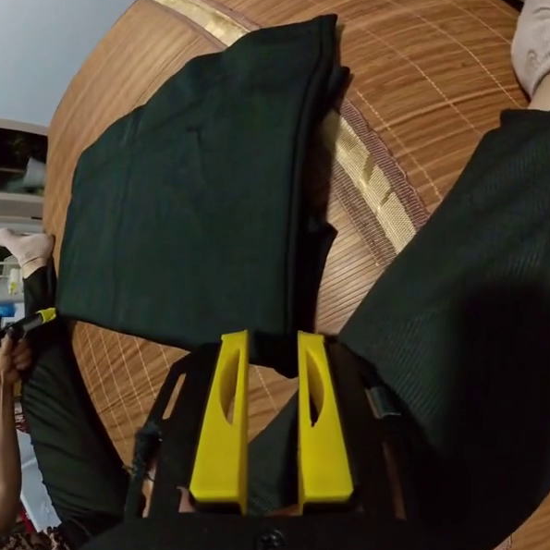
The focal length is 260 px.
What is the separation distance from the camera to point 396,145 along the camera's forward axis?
22.5 cm

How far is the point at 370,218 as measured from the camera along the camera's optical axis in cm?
23.2

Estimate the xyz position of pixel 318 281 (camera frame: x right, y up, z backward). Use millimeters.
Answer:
(42, -5, -252)

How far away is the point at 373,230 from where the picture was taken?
9.04 inches

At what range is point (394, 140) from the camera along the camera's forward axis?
0.23 metres

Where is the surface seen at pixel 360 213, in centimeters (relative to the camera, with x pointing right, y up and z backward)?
(7.8, 6.0, -23.7)

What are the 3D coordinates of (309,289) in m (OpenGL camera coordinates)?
(0.034, -0.014, -0.255)

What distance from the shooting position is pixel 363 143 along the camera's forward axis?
0.24m

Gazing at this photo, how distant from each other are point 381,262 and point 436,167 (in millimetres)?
105

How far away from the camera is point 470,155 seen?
18.5 cm

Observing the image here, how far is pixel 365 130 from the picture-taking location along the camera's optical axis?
240mm

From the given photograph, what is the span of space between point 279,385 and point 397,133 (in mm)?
290

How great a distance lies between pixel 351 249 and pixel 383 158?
0.10 metres

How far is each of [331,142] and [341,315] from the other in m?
0.18

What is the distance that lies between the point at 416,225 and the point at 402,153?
0.07m

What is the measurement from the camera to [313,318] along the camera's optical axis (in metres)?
0.25

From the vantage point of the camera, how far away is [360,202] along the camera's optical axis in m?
0.24
